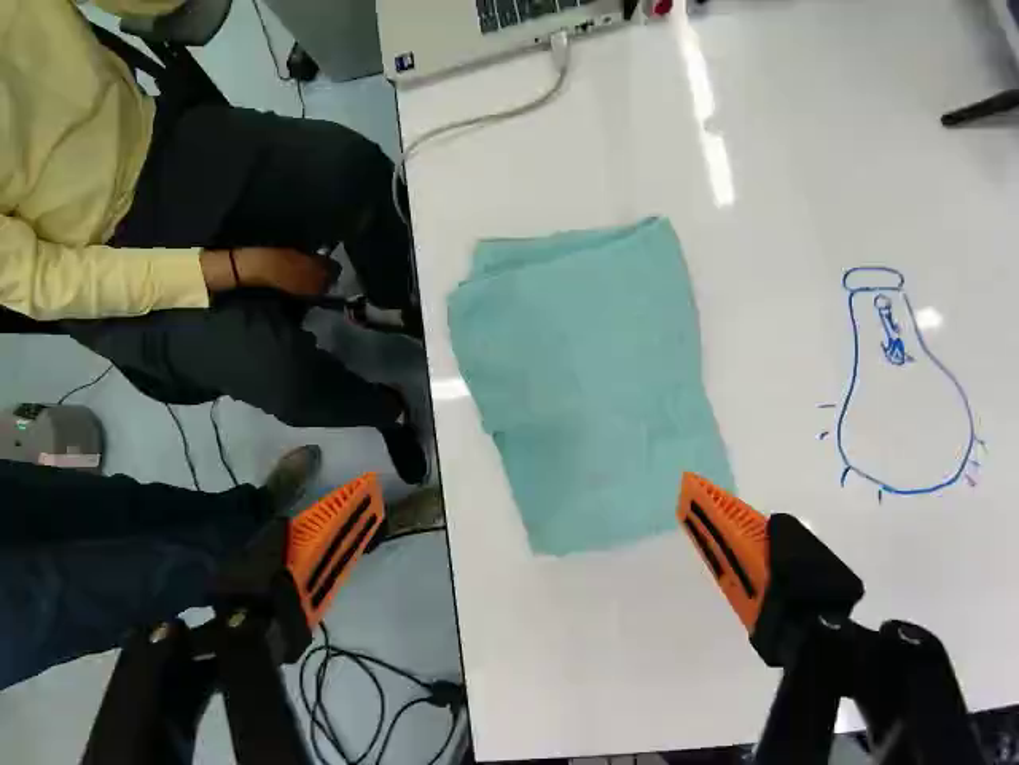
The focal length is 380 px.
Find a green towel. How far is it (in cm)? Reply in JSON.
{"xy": [597, 400], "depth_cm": 28.5}
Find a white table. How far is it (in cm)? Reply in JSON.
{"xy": [605, 687], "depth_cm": 26.5}
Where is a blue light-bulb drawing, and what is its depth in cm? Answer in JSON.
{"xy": [852, 407], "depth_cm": 27.3}
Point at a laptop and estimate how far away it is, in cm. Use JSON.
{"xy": [464, 35], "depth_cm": 34.2}
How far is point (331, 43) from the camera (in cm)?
116.4
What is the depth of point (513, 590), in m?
0.287
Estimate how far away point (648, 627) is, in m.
0.268
